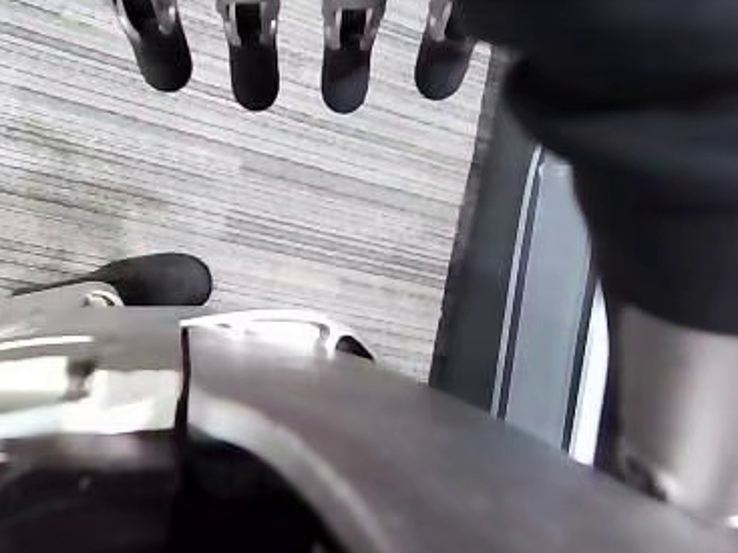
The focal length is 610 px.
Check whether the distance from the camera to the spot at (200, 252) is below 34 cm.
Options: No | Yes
No
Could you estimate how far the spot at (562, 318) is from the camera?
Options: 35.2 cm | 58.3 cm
58.3 cm
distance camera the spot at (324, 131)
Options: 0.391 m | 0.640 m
0.640 m
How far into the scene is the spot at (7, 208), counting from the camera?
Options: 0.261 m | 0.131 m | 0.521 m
0.521 m
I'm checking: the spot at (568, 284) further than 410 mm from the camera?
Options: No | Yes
Yes
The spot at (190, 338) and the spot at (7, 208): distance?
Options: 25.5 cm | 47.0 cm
47.0 cm
